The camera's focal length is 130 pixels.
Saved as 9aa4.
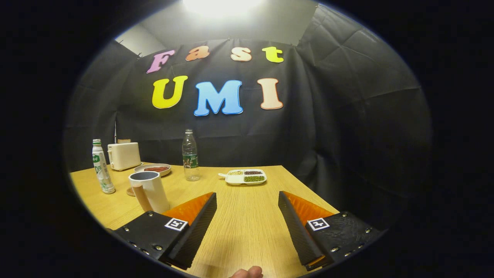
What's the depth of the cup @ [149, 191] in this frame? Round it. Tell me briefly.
Estimated at 0.18 m.

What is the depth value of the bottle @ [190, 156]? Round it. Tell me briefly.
The camera is 0.47 m from the bottle @ [190, 156].

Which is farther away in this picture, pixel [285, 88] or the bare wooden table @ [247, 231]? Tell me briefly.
Pixel [285, 88] lies farther out.

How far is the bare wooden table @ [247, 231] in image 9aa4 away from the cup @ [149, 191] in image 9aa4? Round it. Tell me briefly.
Looks like 0.21 m.

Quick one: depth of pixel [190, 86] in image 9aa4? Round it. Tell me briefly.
Roughly 0.80 m from the viewpoint.

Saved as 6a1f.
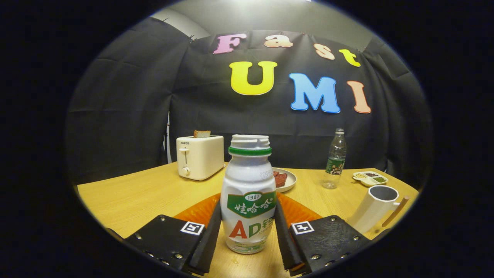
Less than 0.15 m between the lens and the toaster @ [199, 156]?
no

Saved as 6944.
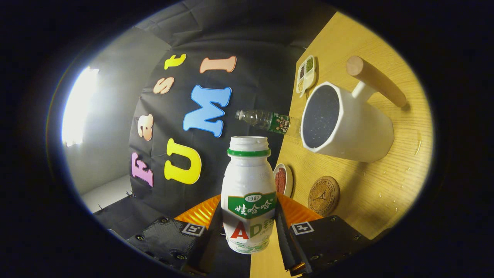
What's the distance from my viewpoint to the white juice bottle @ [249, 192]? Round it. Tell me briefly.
I'd say 0.09 m.

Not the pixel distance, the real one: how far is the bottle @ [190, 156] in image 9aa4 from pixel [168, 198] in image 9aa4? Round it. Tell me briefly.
Roughly 0.23 m in a straight line.

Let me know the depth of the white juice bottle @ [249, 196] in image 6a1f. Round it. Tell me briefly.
The white juice bottle @ [249, 196] in image 6a1f sits about 0.09 m away.

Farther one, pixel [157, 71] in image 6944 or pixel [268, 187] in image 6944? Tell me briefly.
Pixel [157, 71] in image 6944 is the more distant one.

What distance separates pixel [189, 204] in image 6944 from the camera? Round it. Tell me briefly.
Depth: 0.80 m.

